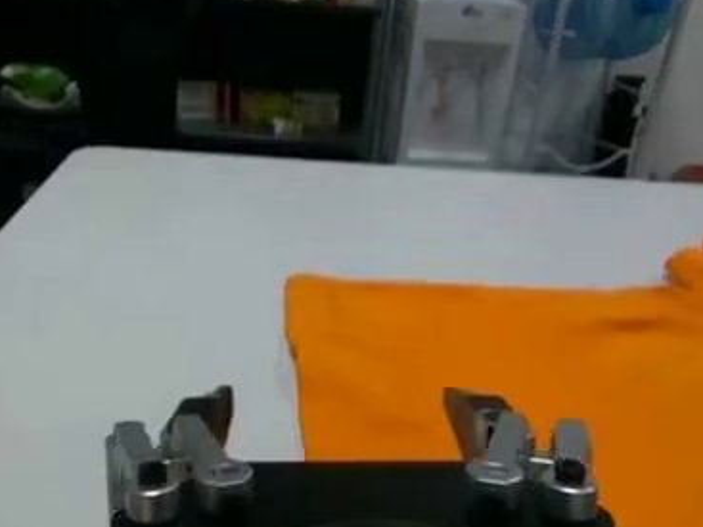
Query: Which one is farther, camera-wise: pixel (14, 522) or pixel (119, 284)?
Result: pixel (119, 284)
Query: Please report the distance between the lens and pixel (272, 365). Answer in millimetres. Leave out the unit.
Result: 391
Query: Next, the distance between pixel (119, 284) and pixel (234, 366). Answer in millimetres. Leave out the unit.
Result: 128
